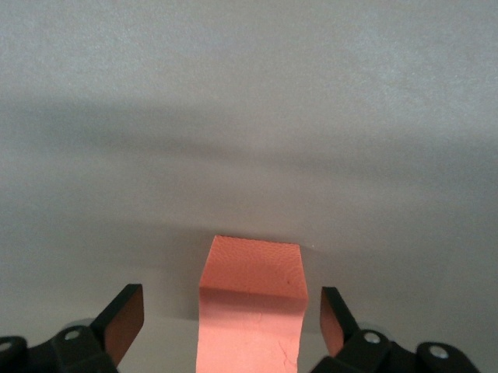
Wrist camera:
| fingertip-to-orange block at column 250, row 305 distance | 1.5 centimeters |
